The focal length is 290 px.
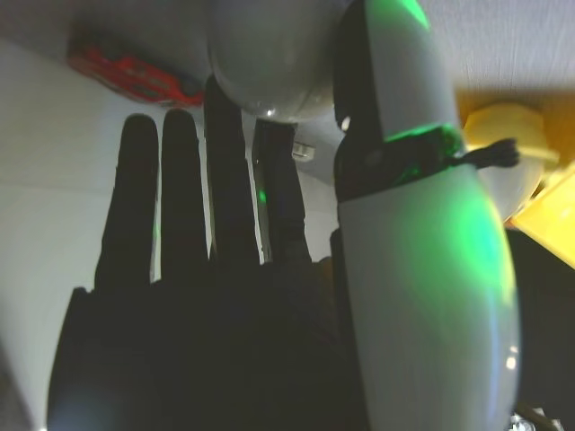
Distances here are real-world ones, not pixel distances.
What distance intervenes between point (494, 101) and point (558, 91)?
1.02 inches

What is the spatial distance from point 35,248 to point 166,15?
202 millimetres

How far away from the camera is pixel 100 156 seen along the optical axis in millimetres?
247

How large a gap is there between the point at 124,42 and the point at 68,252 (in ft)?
0.57

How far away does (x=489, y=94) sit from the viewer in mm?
132

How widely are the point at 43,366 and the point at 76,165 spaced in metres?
0.17

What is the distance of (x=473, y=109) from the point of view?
0.481 feet

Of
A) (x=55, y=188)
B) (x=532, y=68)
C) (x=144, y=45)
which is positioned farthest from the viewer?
(x=55, y=188)

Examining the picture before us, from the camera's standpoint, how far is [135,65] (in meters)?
0.17

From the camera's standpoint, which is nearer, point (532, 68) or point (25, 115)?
point (532, 68)

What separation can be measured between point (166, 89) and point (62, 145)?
4.64 inches

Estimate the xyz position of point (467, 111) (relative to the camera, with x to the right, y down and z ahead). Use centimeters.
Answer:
(9.6, -6.5, 15.0)

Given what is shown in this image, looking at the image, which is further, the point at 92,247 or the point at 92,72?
the point at 92,247

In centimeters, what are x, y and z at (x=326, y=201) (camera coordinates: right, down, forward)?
(7.8, -6.2, 59.6)

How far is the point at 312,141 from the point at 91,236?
0.23 meters

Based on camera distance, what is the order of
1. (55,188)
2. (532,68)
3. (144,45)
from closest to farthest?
1. (532,68)
2. (144,45)
3. (55,188)

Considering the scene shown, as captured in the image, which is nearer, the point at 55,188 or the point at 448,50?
the point at 448,50

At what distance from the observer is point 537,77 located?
111 millimetres

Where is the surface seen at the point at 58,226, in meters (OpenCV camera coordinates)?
(-0.190, -0.004, 0.228)

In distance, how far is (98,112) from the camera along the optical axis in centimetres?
24.2

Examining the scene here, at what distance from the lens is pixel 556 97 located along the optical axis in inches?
4.68

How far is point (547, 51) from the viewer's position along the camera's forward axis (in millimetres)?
97

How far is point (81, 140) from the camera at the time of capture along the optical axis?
234 millimetres
